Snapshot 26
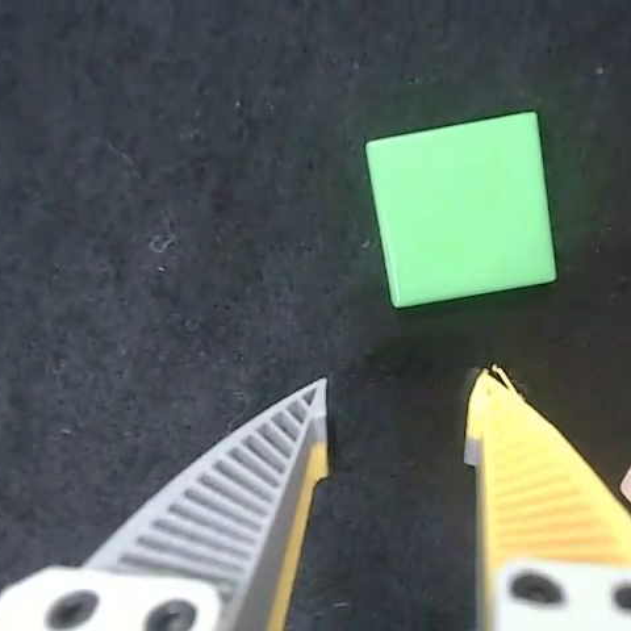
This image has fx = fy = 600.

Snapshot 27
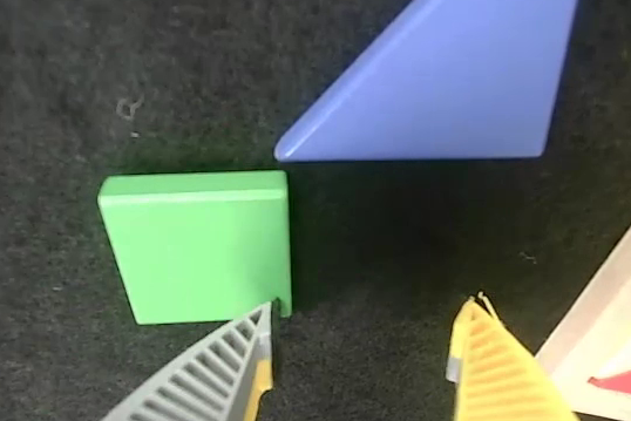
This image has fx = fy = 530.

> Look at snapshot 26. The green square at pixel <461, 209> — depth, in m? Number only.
0.123
